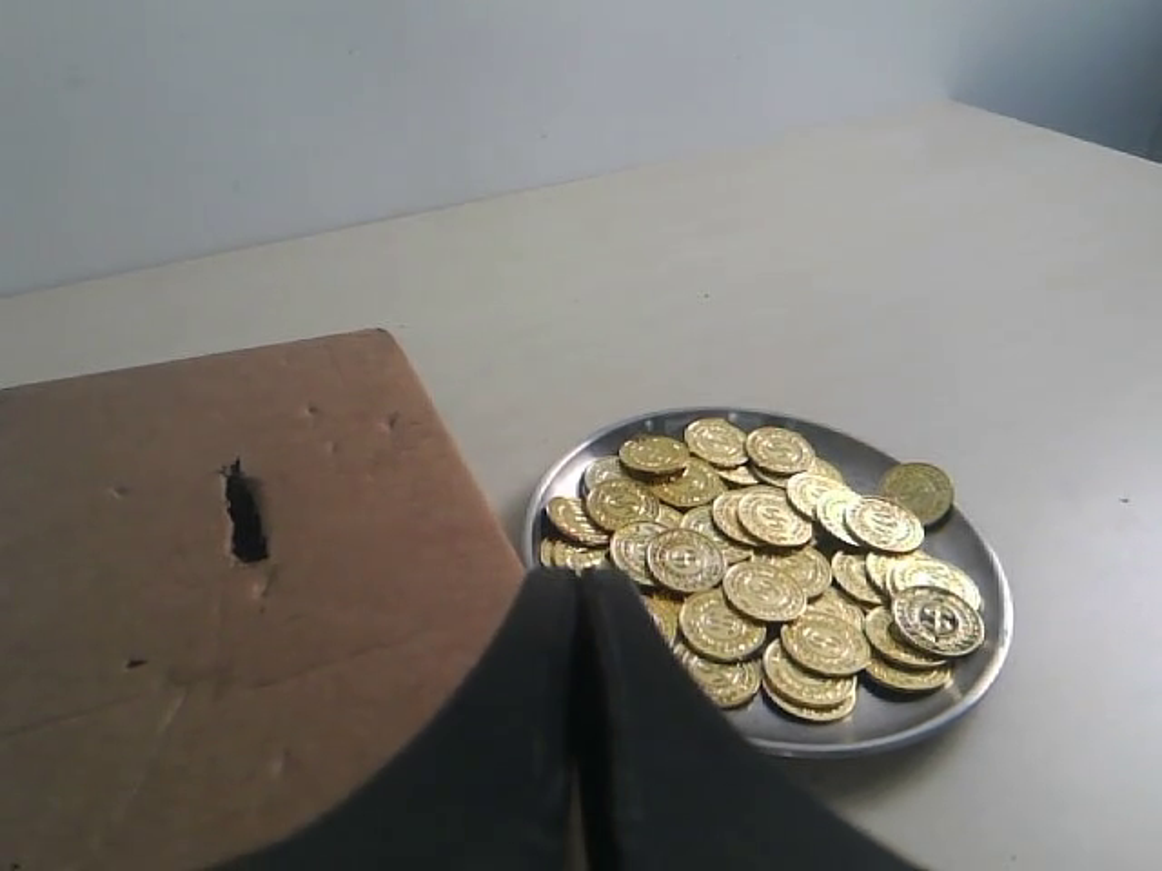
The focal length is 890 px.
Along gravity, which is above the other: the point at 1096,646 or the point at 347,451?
the point at 347,451
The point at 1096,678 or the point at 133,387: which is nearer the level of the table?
the point at 1096,678
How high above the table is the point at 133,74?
about 12.6 cm
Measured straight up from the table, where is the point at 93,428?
about 11.1 cm
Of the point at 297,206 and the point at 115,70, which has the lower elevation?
the point at 297,206
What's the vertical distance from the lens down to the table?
about 28.3 cm
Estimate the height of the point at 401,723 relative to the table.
about 11.0 cm
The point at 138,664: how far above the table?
about 11.0 cm
